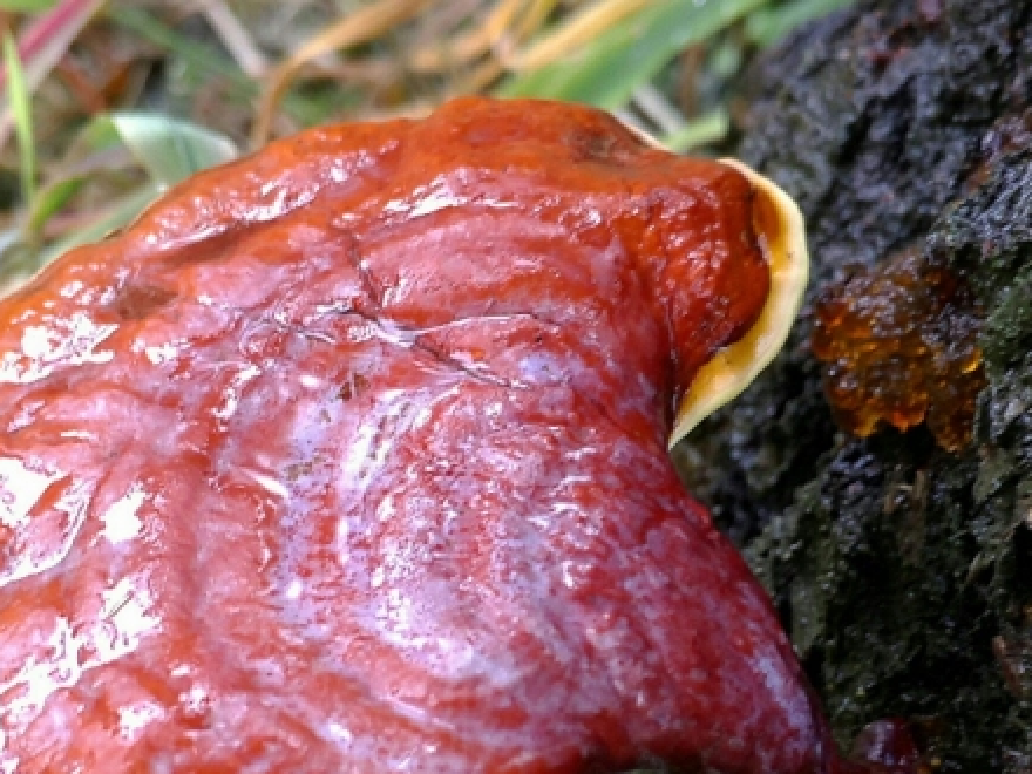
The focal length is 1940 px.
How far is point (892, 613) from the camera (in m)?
0.255
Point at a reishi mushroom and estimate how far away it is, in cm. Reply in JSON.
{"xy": [341, 615], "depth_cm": 19.7}
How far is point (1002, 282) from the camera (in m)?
0.238
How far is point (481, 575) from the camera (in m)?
0.197
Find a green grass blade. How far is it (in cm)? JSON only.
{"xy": [22, 118], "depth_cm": 34.1}
